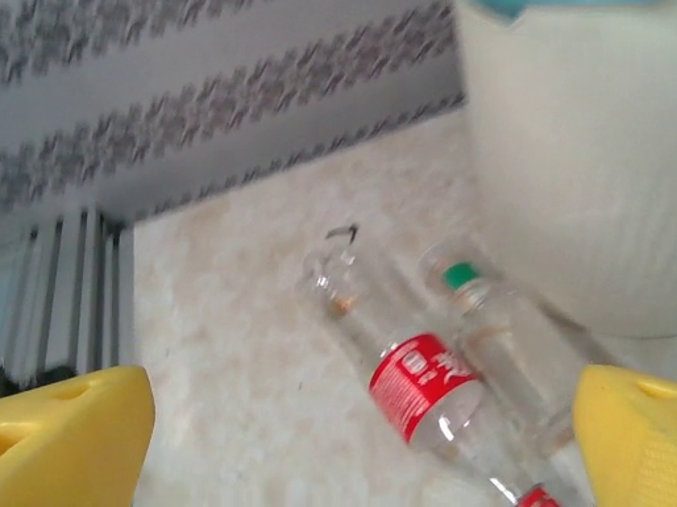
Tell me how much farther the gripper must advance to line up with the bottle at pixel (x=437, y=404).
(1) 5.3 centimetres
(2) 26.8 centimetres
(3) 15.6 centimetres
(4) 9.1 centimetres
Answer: 3
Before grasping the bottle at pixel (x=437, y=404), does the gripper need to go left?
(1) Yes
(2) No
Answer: 2
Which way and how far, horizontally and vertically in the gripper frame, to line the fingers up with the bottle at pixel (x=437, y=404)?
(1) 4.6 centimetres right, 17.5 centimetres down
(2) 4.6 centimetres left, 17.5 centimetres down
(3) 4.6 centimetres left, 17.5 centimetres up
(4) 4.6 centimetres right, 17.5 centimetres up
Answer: 1
